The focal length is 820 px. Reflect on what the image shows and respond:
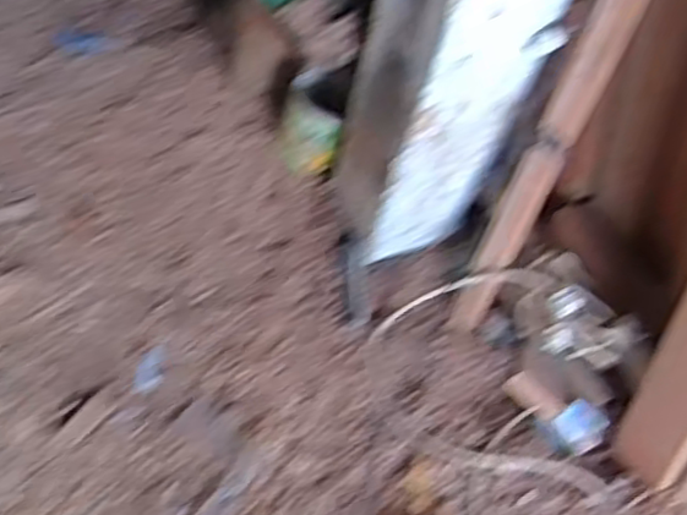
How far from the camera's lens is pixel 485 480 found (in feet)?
4.957

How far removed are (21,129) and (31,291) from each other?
0.544 meters

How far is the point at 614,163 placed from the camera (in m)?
1.726

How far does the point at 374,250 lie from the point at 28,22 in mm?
1152

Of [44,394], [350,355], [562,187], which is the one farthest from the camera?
[562,187]

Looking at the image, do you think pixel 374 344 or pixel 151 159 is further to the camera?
pixel 151 159

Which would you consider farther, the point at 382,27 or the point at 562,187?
the point at 562,187

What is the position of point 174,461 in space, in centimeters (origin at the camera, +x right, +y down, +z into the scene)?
(-30.5, 36.7, 144.2)

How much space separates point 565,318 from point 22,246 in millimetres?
1049

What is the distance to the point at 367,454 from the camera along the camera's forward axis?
1473mm

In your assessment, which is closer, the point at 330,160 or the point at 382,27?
the point at 382,27

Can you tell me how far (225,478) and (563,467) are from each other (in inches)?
23.47

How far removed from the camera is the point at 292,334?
162.2 cm

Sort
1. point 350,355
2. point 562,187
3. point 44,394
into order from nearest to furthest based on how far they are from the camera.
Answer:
point 44,394, point 350,355, point 562,187

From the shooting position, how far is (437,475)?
147.8cm

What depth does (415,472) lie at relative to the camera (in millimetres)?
1485

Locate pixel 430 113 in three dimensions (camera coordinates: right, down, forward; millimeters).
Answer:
(147, -251, 1460)

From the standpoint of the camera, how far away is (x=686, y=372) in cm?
135.9

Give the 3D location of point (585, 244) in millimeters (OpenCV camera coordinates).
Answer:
(514, -28, 1829)

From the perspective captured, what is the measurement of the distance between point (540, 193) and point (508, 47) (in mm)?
270

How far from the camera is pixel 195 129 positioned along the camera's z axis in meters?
1.949

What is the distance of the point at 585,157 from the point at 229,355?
841 millimetres

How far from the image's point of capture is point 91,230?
1.656 m
